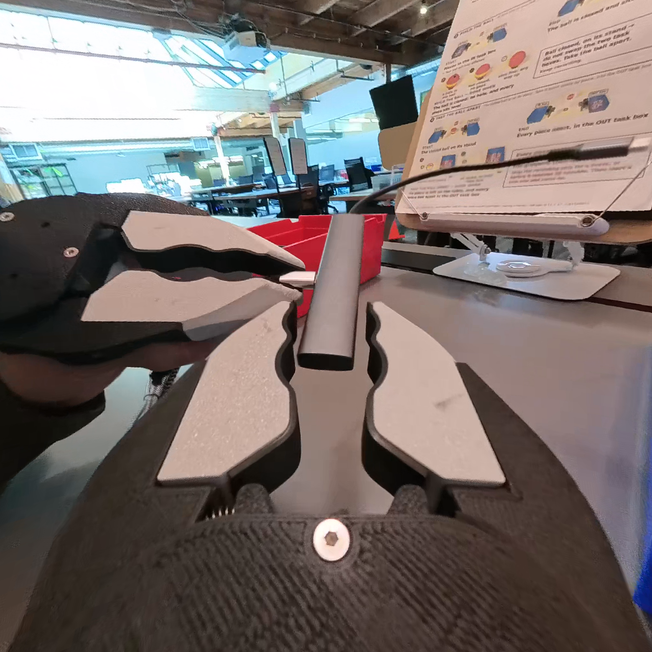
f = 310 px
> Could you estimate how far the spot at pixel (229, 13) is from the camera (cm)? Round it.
~455 centimeters
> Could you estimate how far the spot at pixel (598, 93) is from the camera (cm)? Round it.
~32 centimeters
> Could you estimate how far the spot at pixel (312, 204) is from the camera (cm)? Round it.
~394 centimeters
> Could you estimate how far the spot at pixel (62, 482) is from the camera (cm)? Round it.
~22 centimeters
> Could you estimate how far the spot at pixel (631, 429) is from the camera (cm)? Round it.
~20 centimeters
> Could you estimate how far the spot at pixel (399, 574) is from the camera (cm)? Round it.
~5 centimeters
